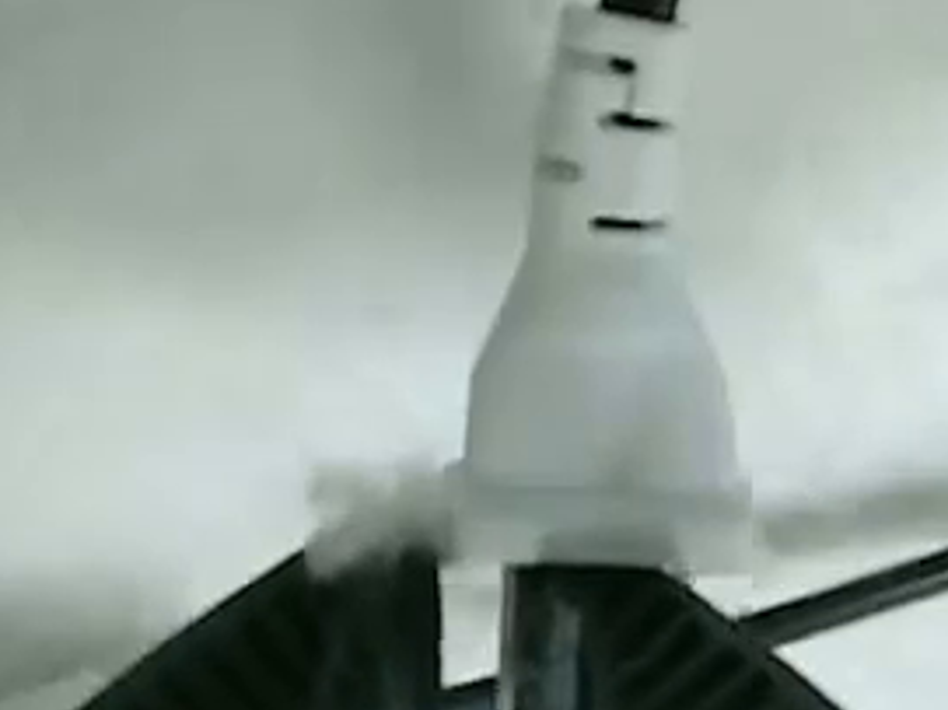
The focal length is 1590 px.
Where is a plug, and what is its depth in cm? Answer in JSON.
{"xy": [603, 445], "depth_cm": 12.3}
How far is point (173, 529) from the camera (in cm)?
15.6
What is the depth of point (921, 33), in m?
0.13
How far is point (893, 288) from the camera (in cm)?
14.3
